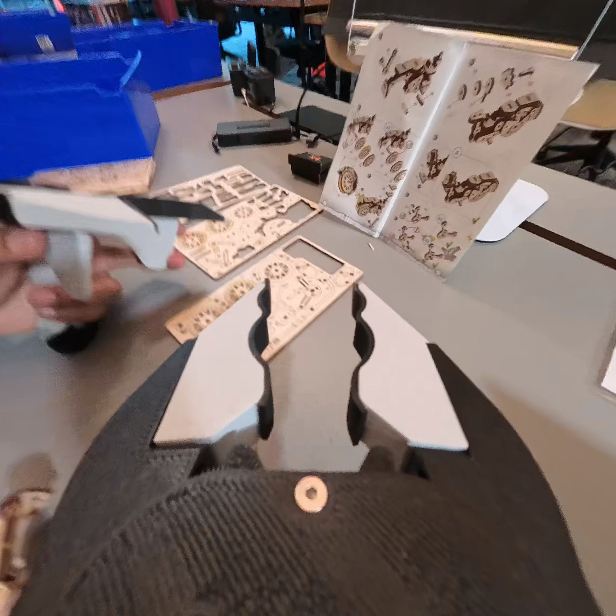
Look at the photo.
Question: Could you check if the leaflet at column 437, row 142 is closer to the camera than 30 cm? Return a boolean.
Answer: true

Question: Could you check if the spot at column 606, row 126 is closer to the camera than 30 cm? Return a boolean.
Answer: true

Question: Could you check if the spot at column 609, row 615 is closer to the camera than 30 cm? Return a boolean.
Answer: true

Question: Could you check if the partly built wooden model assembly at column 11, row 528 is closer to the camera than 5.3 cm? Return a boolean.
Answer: false

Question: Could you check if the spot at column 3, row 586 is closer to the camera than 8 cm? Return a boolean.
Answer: false

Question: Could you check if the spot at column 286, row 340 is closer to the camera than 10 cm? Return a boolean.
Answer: false

